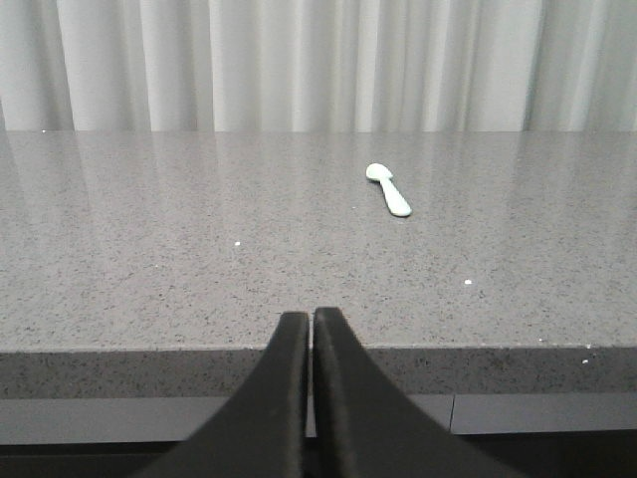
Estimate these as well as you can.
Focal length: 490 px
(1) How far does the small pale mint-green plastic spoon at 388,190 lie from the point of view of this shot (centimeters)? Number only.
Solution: 57.5
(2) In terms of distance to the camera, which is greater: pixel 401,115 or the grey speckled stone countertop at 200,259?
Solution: pixel 401,115
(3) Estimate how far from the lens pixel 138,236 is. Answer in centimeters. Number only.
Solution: 47.2
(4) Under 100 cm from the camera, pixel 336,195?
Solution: Yes.
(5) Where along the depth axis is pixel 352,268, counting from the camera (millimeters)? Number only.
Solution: 414
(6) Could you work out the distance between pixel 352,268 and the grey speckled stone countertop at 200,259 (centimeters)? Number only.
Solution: 13.1
